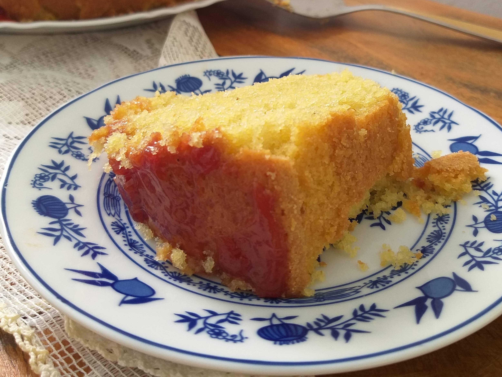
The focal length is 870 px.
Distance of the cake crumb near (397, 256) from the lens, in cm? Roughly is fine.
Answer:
Approx. 28 centimetres
